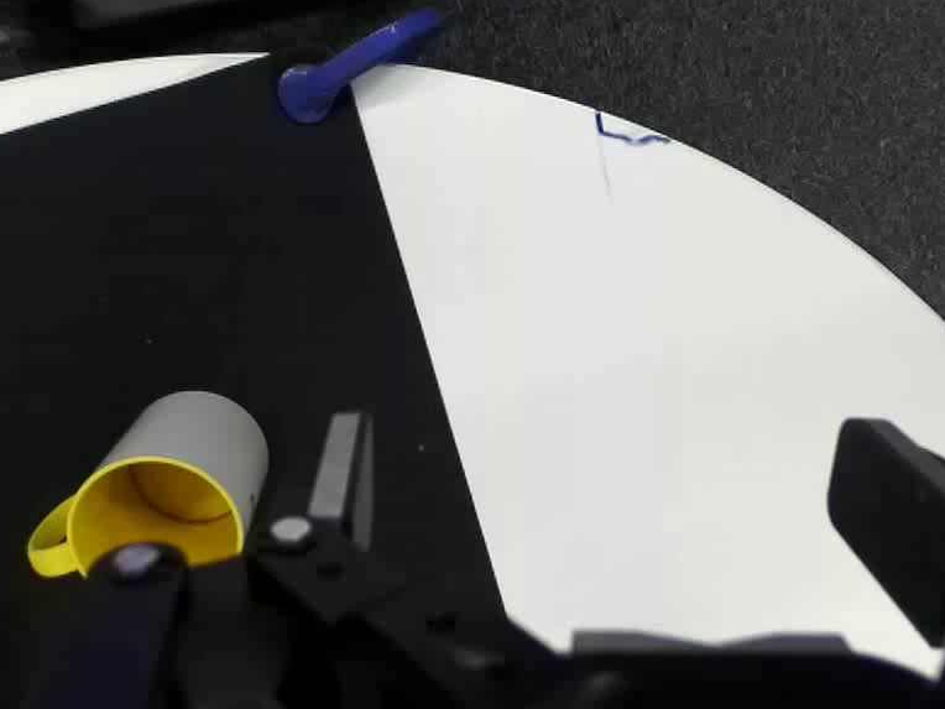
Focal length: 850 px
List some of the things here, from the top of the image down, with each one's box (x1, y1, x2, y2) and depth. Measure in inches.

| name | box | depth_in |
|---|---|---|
| blue clamp | [277, 9, 443, 124] | 16.9 |
| gray and yellow mug | [27, 391, 268, 577] | 19.1 |

